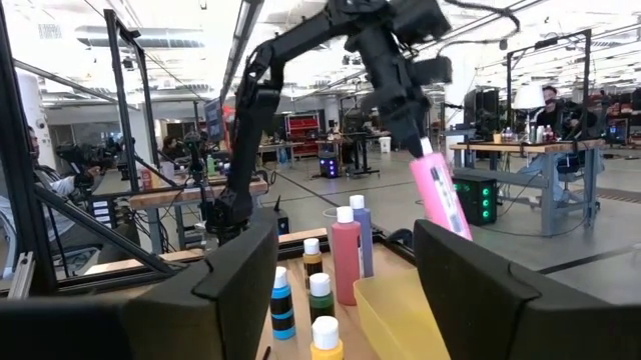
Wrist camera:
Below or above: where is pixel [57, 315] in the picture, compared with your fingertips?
Below.
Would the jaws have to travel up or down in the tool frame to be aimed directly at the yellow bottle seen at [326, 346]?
down
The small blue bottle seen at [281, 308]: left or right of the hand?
left
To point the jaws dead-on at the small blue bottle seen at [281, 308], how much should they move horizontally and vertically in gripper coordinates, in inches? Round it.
left by 2 and down by 11
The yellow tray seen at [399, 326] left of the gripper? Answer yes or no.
No.
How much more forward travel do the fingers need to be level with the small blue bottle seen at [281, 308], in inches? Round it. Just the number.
11
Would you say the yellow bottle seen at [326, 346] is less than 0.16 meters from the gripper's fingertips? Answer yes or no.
No.
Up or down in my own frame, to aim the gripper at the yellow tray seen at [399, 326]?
down
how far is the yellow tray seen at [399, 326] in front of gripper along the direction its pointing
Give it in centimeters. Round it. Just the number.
27
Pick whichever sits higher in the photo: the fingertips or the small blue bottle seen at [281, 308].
The fingertips.
